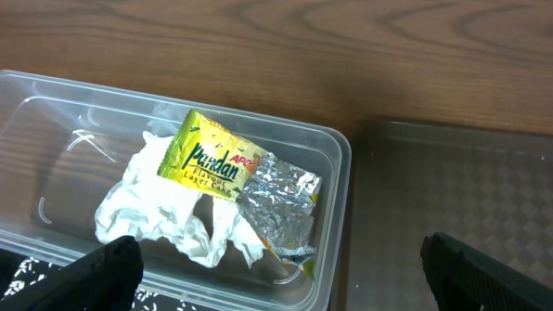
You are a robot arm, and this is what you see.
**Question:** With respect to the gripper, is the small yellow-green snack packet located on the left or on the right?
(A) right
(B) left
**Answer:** (B) left

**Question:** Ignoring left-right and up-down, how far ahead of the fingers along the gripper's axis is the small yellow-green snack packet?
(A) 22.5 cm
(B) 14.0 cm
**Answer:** (B) 14.0 cm

